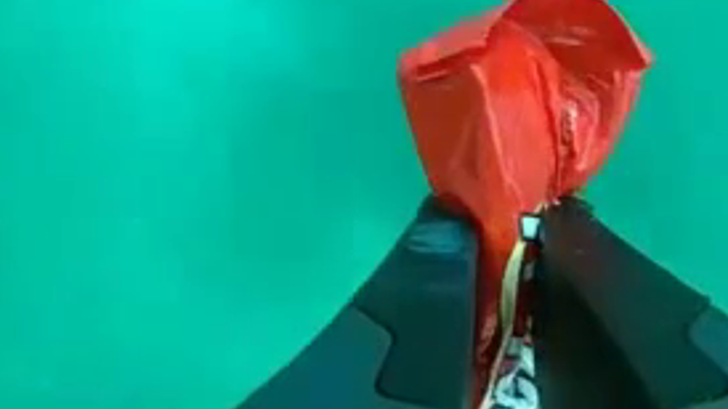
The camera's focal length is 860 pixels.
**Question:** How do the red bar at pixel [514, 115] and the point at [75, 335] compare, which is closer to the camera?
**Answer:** the red bar at pixel [514, 115]

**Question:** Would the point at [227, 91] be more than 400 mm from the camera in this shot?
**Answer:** nope

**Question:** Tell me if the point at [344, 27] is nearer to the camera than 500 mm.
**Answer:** yep

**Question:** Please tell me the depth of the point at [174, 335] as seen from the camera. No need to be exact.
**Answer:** approximately 232 mm

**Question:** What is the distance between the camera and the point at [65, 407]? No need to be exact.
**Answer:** approximately 237 mm

